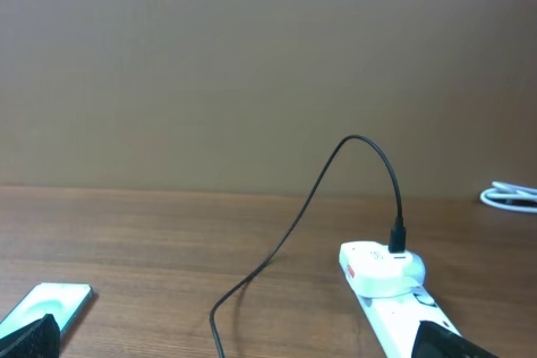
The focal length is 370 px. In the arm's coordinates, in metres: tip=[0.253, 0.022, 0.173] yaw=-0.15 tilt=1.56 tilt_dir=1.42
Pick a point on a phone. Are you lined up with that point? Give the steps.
Phone: pixel (60, 299)
Where the gripper would land if it went straight down: below the picture
Offset right in the picture ≈ -0.189 m
Offset up in the picture ≈ 0.231 m
Picture right, in the arm's axes = (cos(yaw), sin(yaw)) = (cos(-0.15), sin(-0.15)) = (0.989, -0.149)
Picture up, in the arm's axes = (-sin(yaw), cos(yaw)) = (0.149, 0.989)
Move = offset right · picture right + offset up · picture up = -0.189 · (0.989, -0.149) + 0.231 · (0.149, 0.989) = (-0.153, 0.257) m
Target = tip + move = (0.253, 0.022) + (-0.153, 0.257) = (0.100, 0.279) m
Length of the move = √((-0.153)² + 0.257²) = 0.299 m
Lined up (within 0.02 m)? 0.299 ≥ 0.02, so no
